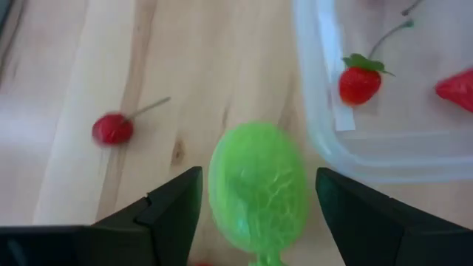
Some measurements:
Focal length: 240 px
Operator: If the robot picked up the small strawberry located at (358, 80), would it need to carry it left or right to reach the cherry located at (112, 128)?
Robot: Left
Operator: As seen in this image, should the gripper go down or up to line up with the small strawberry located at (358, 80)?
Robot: Up
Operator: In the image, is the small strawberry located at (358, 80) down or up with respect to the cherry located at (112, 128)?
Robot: Up
